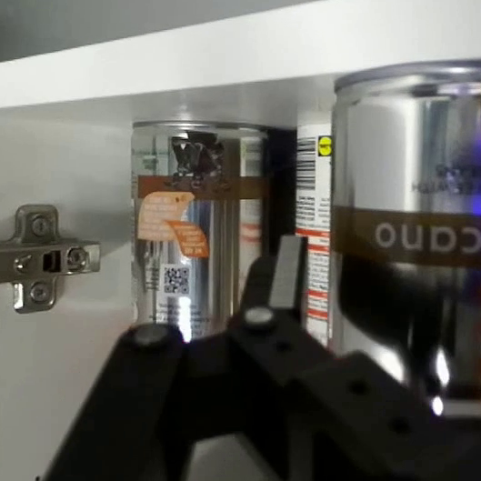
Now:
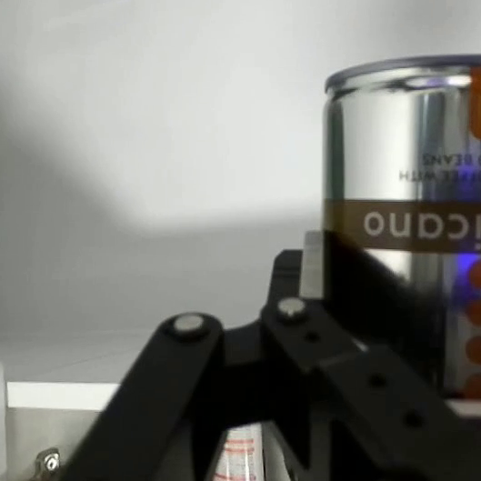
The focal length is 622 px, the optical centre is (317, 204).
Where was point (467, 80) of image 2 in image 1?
moved
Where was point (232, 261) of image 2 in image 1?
hidden
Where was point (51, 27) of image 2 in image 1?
out of view
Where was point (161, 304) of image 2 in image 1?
hidden
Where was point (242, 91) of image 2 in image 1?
out of view
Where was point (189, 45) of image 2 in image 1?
out of view
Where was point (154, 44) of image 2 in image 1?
out of view
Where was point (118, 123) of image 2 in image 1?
out of view
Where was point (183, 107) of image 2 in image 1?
out of view
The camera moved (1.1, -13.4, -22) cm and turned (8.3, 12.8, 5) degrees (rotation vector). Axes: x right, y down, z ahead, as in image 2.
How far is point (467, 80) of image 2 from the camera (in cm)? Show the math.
Same point in image 1: it moved, so can't triangulate
Depth ~ 13.8 cm
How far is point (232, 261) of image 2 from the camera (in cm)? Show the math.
Same point in image 1: hidden, so can't triangulate
Depth ~ 69.6 cm
